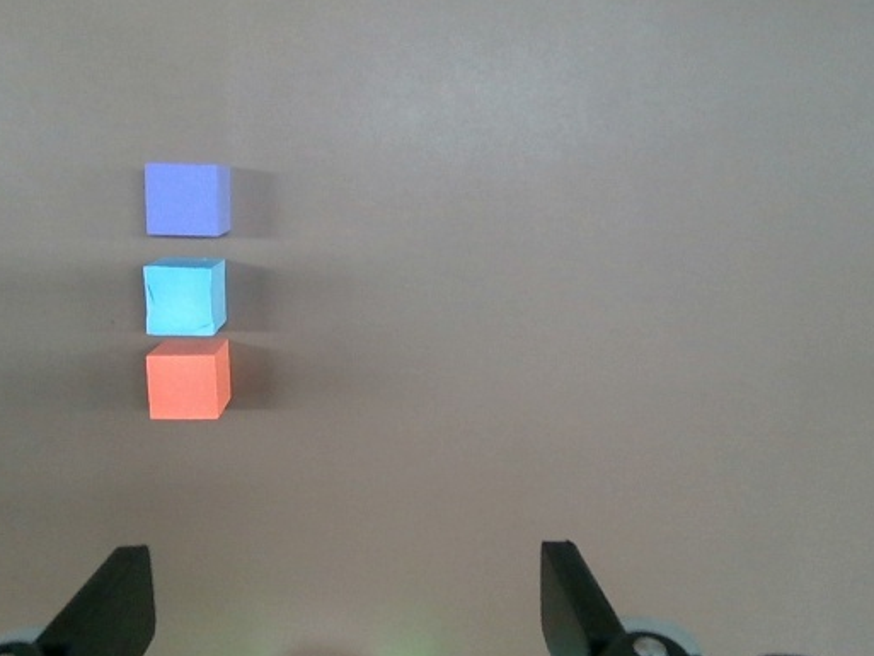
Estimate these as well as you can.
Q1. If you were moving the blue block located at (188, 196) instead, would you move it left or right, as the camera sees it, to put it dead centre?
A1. right

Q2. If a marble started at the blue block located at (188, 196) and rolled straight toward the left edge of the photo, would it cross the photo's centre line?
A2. no

